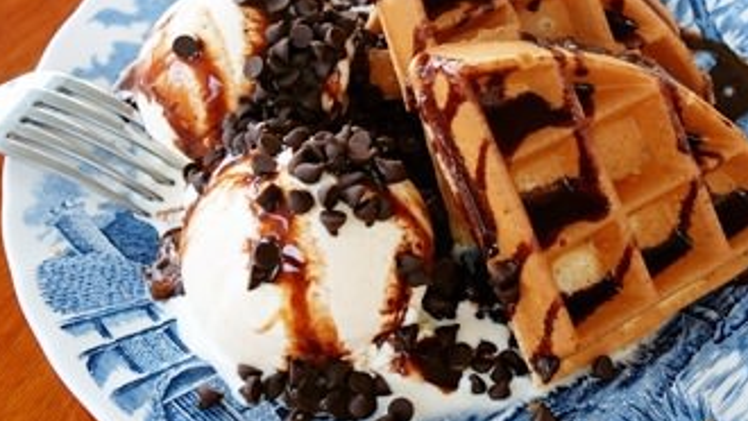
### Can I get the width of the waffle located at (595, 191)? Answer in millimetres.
Approx. 106 millimetres.

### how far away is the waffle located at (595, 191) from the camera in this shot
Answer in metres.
Approx. 0.456 metres.

